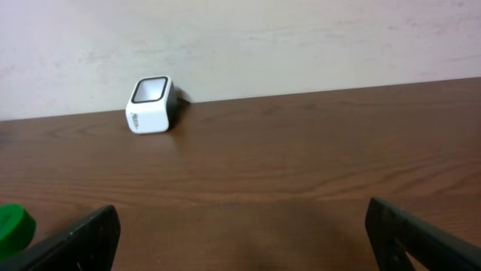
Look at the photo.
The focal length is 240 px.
What is the projected distance from the fingertips to the white cube scanner at 151,110 along the approach direction in centimetres? No need to be exact. about 38 cm
Tell me the sideways distance I'd have to cover to line up with the white cube scanner at 151,110. Report lengths in centimetres. No need to be exact. left: 17 cm
